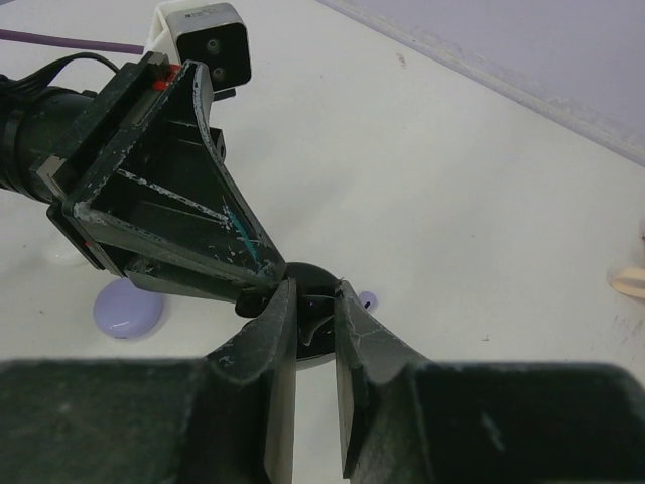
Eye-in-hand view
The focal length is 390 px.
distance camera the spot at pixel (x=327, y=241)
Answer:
14.7 in.
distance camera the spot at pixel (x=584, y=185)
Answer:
17.9 in.
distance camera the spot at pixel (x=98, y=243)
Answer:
6.4 in.
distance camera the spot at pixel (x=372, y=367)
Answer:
2.8 in.
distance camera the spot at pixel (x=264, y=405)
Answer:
2.0 in.
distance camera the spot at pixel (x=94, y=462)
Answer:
1.2 in.
